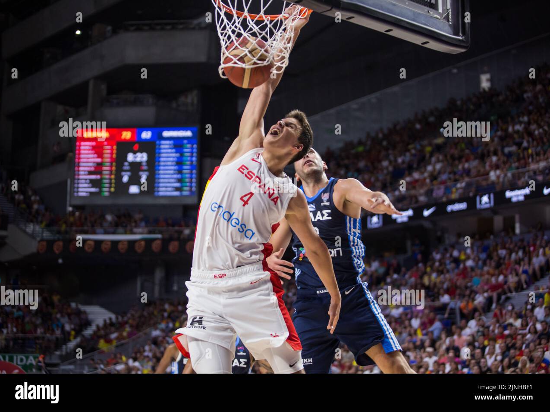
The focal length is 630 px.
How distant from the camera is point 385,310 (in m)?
12.9

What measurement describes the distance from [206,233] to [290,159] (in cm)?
74

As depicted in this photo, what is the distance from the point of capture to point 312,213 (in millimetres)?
5161

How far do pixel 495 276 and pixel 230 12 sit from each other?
862 cm

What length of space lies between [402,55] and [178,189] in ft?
27.6

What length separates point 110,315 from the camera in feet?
63.8

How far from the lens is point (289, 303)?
14.3 meters

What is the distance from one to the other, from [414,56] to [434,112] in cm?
248

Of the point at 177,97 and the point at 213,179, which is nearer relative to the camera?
the point at 213,179

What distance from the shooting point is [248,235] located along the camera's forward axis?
3.74m

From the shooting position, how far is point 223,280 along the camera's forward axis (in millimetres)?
3628

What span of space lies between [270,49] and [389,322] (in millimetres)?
9078

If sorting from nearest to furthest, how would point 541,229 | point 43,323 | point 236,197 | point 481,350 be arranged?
point 236,197, point 481,350, point 541,229, point 43,323

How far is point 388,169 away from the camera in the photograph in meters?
16.8

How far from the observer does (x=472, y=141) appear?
15602mm

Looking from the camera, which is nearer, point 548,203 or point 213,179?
point 213,179

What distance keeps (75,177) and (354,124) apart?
906 cm

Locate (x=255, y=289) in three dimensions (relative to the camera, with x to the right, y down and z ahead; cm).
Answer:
(-11, 49, 366)

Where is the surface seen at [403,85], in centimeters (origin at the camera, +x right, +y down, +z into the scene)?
(413, -388, 2037)

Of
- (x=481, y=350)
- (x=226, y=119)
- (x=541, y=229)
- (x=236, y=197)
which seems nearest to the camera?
(x=236, y=197)

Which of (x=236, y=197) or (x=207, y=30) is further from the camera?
(x=207, y=30)

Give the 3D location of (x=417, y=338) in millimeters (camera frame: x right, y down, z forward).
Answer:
(2479, 2318, 11036)
